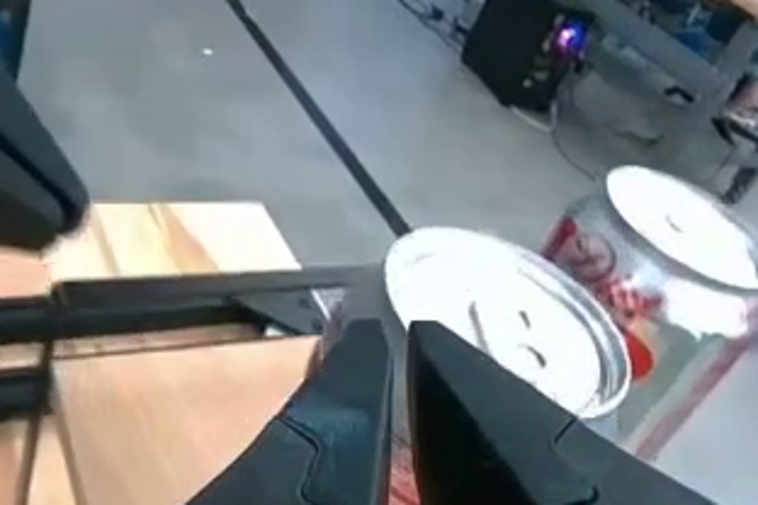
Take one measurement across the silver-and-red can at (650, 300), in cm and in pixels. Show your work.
Real size ≈ 6.3 cm
Endpoints: (559, 220), (728, 370)
Size in pixels = sqrt((728 - 559)^2 + (370 - 220)^2) = 226 px
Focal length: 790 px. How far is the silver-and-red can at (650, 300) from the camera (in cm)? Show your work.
Distance from the camera = focal length * real size / size in pixels = 790 * 6.3 / 226 = 22.0 cm
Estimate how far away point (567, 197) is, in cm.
278.8
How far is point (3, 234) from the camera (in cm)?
13.8
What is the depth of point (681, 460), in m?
1.88
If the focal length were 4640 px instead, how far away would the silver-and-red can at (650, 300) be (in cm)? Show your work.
Distance from the camera = focal length * real size / size in pixels = 4640 * 6.3 / 226 = 129.3 cm
